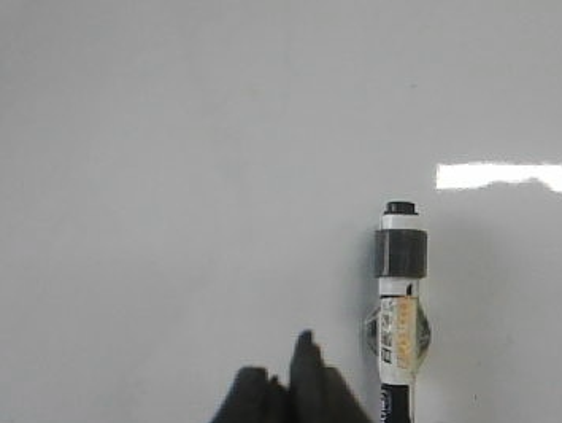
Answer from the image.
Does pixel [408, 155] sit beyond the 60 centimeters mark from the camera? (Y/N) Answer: N.
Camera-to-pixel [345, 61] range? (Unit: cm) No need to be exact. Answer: 38 centimeters.
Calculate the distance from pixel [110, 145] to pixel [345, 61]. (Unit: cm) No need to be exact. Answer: 12 centimeters.
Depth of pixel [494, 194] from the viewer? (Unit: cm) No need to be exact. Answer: 37 centimeters.
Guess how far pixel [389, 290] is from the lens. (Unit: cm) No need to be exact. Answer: 34 centimeters.
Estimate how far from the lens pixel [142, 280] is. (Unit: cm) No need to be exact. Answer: 38 centimeters.
